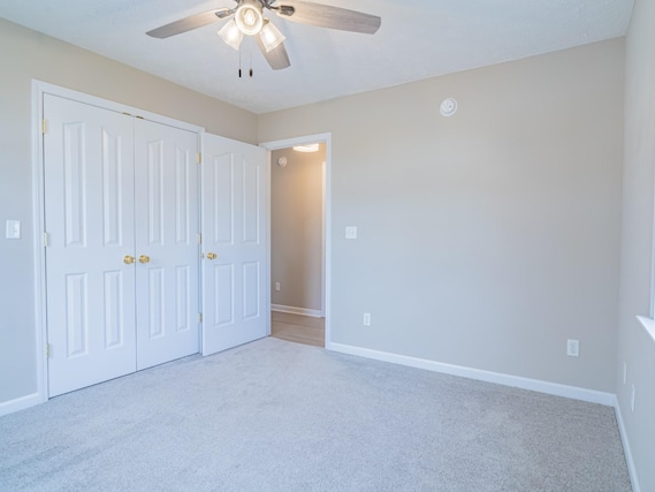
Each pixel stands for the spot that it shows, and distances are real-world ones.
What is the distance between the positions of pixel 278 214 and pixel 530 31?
403 centimetres

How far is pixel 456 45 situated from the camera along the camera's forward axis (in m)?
2.52

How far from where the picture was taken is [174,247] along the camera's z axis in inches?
131

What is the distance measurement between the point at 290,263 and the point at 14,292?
348cm

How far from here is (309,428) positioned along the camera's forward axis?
7.13 ft

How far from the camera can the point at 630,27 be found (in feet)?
7.09

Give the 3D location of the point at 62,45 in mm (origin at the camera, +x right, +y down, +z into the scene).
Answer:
(-1851, -1404, 2584)

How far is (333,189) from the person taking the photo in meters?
3.62

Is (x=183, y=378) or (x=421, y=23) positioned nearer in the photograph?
(x=421, y=23)

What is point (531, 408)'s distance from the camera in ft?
7.84

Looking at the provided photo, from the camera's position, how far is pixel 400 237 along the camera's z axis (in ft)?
10.7

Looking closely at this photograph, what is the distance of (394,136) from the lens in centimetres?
327

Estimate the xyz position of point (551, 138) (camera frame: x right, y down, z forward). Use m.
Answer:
(1.63, -0.78, 2.57)

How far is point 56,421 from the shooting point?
2.27m

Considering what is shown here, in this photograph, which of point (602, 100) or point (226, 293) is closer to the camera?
point (602, 100)

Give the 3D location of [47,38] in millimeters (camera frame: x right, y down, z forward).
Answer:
(-1900, -1411, 2513)

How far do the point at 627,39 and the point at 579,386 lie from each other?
7.64 ft

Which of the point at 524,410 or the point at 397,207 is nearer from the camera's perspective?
the point at 524,410

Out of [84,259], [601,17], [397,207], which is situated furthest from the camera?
[397,207]

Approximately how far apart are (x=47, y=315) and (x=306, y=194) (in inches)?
136

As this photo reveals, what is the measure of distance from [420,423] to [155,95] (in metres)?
3.30

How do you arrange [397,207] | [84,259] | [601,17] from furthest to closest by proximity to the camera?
[397,207] → [84,259] → [601,17]

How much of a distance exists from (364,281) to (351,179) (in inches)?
39.5
